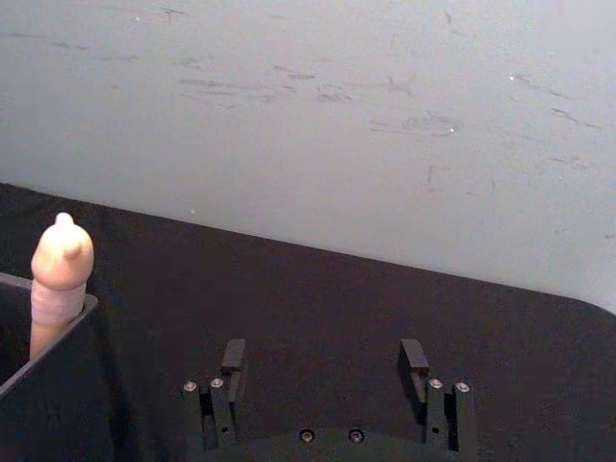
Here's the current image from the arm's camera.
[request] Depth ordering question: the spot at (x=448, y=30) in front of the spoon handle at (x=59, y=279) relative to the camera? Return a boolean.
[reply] False
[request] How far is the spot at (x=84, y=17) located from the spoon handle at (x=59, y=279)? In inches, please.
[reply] About 14.2 in, straight-line.
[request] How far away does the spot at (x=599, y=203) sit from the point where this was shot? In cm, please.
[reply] Around 36.1 cm.
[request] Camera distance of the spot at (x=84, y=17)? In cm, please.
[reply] Roughly 36.5 cm.
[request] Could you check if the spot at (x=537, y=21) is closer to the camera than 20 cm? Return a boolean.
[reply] False
